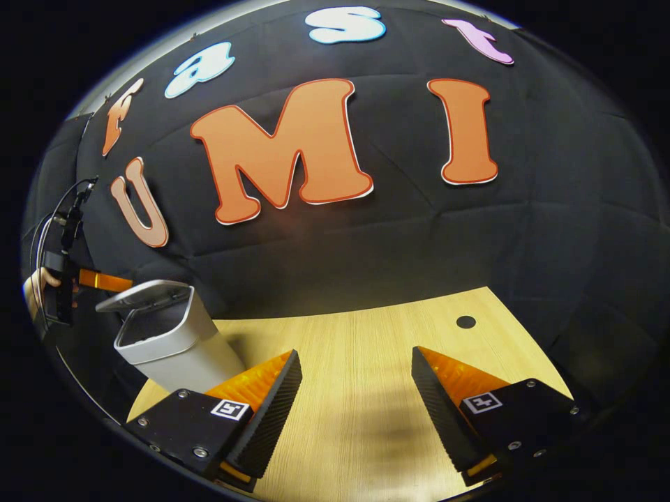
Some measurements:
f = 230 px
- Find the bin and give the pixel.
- [175, 344]
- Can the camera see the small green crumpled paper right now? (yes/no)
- no
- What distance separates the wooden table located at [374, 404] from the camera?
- 34.6 cm
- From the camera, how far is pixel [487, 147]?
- 38.9 cm
